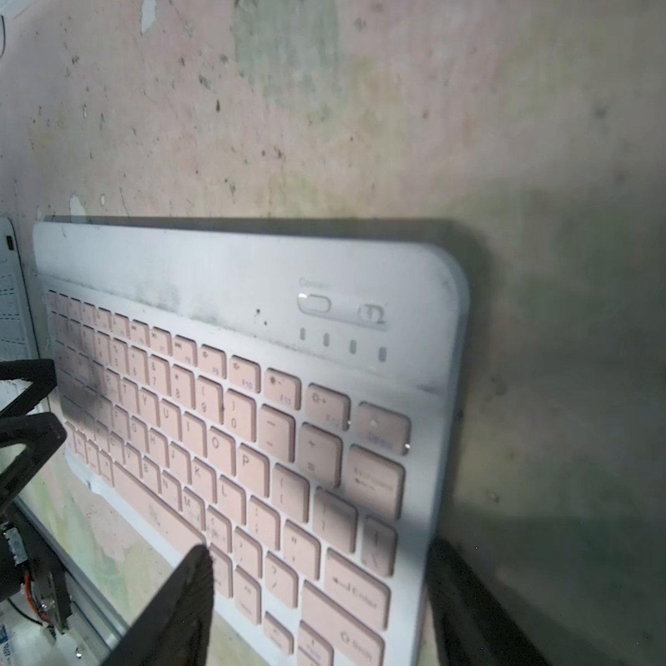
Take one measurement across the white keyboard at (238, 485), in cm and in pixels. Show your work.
Real size ≈ 13.6 cm
Opposite edges: (230, 623), (253, 234)
Size in the image = √((253 - 230)² + (623 - 234)²) = 390 px
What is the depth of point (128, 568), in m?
0.23
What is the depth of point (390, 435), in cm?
8.9
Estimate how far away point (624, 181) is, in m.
0.06
